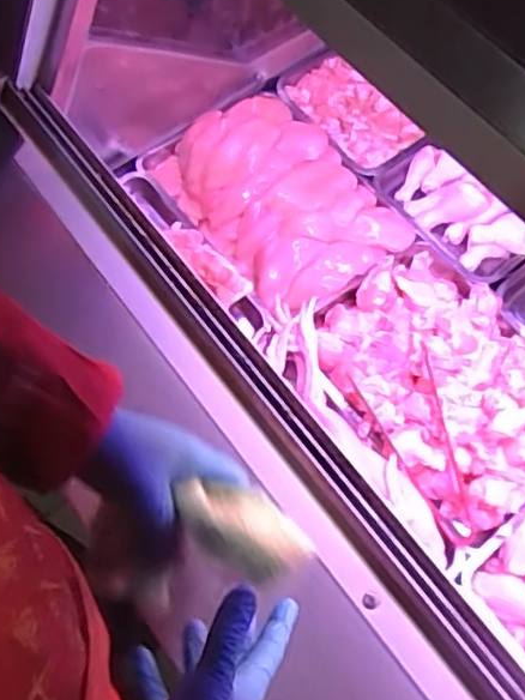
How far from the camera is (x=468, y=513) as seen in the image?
2.928ft

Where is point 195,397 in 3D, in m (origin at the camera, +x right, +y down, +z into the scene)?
(-0.065, 0.045, 0.719)

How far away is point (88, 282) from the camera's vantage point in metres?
0.77

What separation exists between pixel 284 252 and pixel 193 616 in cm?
54.2

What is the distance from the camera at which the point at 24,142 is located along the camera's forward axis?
80.2 centimetres

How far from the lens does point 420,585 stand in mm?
639

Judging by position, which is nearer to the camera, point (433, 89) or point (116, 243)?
point (433, 89)

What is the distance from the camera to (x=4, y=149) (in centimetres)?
79.8

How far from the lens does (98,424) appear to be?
49.5 centimetres

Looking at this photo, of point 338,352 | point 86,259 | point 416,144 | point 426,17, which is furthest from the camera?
point 416,144

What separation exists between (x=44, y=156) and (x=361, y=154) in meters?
0.51

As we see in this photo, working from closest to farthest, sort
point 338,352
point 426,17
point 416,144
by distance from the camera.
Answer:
point 426,17 → point 338,352 → point 416,144

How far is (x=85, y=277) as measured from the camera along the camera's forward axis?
2.509 feet

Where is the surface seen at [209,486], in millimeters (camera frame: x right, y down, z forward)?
(-37, 96, 526)

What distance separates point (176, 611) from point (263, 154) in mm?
679

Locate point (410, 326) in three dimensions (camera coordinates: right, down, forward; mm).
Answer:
(202, -33, 962)

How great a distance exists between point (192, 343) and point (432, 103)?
0.36m

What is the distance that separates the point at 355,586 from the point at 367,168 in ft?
2.22

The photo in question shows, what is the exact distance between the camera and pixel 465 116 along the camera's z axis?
0.47 metres

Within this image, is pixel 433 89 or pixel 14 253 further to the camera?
pixel 14 253

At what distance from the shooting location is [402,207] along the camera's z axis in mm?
1058

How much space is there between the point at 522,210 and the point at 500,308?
1.833 feet
